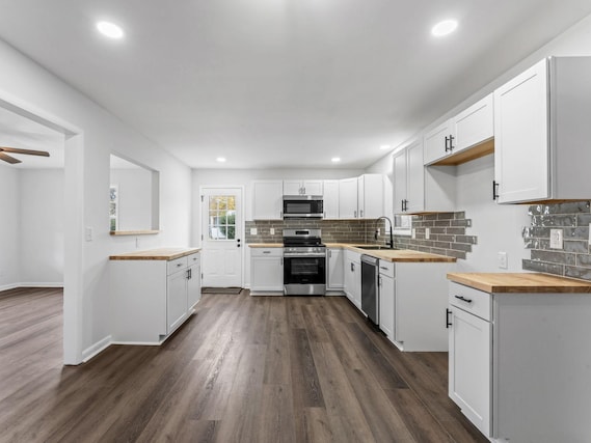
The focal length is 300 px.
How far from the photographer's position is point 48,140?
4.08 metres

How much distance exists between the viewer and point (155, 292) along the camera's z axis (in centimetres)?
301

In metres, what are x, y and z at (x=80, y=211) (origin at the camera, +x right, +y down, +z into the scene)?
(-1.90, -0.09, 2.54)

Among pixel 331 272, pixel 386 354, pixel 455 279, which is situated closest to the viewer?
pixel 455 279

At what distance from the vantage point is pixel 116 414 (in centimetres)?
183

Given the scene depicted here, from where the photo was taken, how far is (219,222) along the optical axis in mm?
5858

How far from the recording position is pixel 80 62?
2091 mm

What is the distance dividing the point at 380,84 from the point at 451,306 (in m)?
1.81

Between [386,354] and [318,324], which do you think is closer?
[386,354]

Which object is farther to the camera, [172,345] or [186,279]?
[186,279]

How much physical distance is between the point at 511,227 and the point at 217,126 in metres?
3.00

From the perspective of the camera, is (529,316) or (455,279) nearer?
(529,316)

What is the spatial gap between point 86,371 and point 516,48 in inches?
157

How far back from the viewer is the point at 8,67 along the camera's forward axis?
1.87 meters

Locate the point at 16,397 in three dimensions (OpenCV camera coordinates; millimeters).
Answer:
(-1943, 1227, 1975)

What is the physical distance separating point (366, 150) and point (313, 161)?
1.03m

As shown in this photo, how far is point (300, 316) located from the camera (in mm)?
3949

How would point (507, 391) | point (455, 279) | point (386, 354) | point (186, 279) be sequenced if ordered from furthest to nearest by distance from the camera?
point (186, 279), point (386, 354), point (455, 279), point (507, 391)

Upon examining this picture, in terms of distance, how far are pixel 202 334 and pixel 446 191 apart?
2976mm

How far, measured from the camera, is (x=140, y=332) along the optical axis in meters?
2.99

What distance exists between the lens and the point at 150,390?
211cm

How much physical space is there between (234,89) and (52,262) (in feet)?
18.8

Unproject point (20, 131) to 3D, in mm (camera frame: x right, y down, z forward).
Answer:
(-3536, -1159, 3651)
